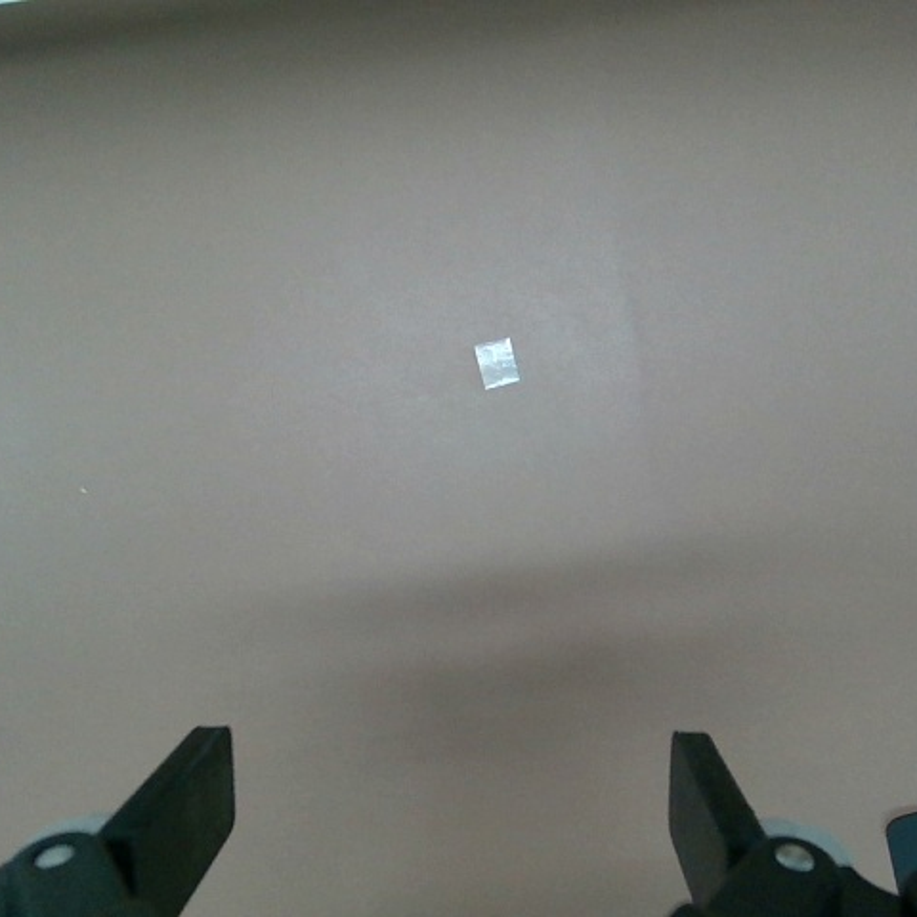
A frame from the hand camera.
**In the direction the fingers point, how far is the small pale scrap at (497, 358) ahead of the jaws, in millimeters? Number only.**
339

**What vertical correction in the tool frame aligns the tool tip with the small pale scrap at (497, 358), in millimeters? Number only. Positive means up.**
105

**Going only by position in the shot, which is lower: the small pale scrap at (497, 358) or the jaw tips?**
the jaw tips

